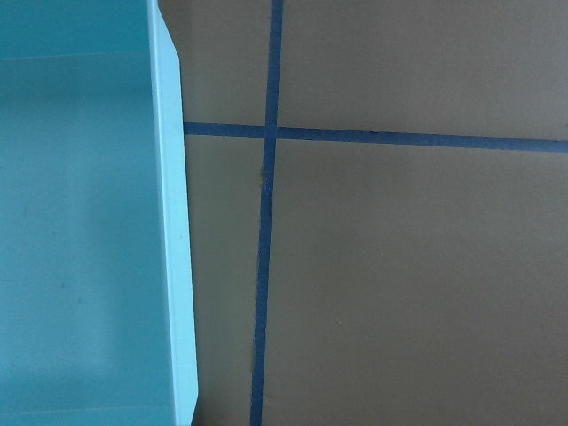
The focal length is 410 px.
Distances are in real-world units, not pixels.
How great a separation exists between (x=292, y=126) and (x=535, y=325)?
0.28m

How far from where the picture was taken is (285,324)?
14.06 inches

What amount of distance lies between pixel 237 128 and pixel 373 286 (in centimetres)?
18.1

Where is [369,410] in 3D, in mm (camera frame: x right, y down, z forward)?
(74, 174, 358)

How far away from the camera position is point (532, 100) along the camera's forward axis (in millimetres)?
359

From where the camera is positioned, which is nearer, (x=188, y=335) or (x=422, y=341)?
(x=188, y=335)

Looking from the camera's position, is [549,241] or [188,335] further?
[549,241]

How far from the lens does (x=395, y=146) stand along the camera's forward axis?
358 millimetres

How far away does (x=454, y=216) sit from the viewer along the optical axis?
359 mm

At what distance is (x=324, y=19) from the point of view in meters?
0.36

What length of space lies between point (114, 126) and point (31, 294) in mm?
161

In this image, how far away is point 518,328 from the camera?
14.17 inches

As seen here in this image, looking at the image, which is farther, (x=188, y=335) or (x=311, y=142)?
(x=311, y=142)

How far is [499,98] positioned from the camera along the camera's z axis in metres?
0.36

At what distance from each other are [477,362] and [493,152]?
0.607 ft

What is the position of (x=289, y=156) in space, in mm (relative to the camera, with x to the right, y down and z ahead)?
(4, -48, 357)

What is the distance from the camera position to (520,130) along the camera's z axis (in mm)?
359

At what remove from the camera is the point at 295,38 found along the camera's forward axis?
14.02 inches

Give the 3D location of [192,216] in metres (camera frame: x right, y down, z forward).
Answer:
(-0.081, 0.004, 0.356)

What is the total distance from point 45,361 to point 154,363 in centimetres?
9.4

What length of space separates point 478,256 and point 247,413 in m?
0.24
